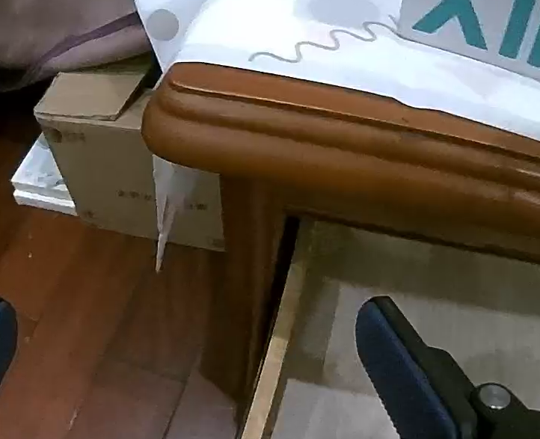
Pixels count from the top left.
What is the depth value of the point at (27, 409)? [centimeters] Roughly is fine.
I'd estimate 50 cm.
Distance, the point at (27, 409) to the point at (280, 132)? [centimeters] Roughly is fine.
About 55 cm, straight-line.
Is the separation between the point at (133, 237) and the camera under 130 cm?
yes
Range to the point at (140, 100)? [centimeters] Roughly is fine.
The depth is 52 cm.
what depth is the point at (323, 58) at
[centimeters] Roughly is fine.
I'd estimate 16 cm.
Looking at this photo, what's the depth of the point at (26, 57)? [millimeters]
I'd say 574 mm.
